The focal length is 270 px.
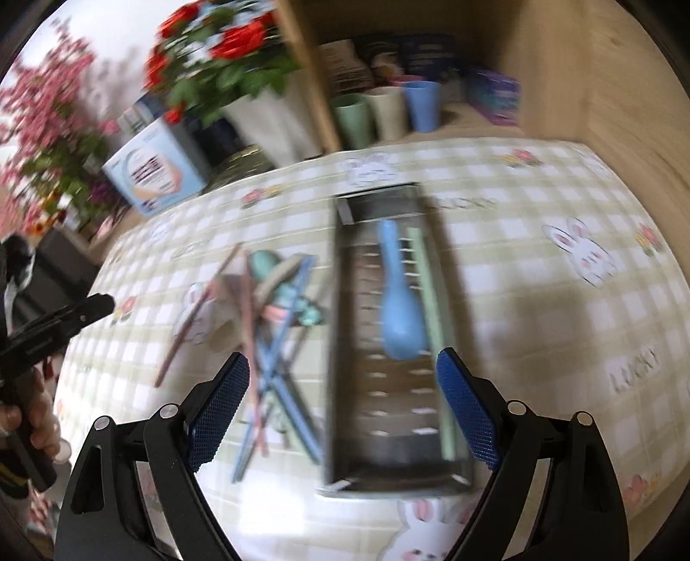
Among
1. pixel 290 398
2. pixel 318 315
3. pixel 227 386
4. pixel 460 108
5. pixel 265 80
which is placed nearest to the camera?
pixel 227 386

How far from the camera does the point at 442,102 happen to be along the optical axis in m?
0.549

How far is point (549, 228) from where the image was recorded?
9.27 inches

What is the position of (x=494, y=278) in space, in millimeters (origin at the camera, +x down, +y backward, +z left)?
(-7, -223, -146)

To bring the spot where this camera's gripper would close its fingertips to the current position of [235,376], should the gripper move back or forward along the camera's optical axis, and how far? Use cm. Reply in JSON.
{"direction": "back", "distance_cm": 3.1}

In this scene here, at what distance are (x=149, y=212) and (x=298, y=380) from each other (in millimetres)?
745

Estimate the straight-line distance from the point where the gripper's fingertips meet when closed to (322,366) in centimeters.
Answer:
9.9

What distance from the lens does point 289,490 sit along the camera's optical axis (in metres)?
0.164

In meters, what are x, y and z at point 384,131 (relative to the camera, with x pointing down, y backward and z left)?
(-0.303, -0.454, -0.086)

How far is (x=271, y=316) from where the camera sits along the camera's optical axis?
0.857 feet

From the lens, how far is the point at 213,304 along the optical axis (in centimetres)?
30.2

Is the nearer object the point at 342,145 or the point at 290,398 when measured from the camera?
the point at 290,398

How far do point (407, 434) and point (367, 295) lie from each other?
0.429ft

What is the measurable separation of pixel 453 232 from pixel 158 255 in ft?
1.636

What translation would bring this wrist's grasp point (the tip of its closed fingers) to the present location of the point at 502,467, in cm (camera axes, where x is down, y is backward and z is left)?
(0.9, 8.3, -4.0)

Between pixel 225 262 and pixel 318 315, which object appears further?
pixel 225 262

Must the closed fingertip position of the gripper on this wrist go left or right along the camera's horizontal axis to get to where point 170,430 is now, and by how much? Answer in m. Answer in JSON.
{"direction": "left", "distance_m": 0.052}

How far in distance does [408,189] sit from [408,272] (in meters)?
0.096

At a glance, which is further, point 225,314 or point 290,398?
point 225,314

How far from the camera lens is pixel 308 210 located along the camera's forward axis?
0.355 meters

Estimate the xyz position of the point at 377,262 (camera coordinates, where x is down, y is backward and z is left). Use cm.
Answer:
(-2.5, -27.1, -3.8)

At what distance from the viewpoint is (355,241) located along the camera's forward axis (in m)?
0.296

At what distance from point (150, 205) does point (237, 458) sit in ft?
2.437

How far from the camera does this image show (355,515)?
0.142m

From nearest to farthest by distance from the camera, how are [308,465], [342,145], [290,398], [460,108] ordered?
1. [308,465]
2. [290,398]
3. [342,145]
4. [460,108]

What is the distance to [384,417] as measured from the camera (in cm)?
18.4

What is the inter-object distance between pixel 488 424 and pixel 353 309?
0.610 ft
